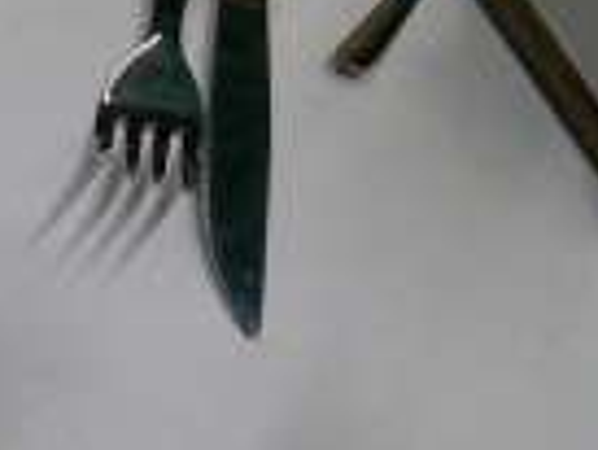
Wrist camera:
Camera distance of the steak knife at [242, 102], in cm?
22.0 cm
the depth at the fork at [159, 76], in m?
0.218 m
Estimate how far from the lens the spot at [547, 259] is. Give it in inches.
8.5 in
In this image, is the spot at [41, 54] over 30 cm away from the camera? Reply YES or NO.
NO
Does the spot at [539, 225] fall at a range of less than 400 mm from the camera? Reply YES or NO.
YES
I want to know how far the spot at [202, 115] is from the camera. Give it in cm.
21.2 cm
